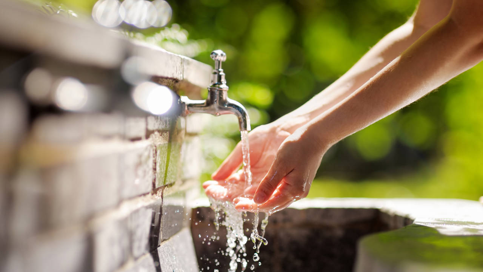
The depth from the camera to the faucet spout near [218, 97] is 0.821 m.
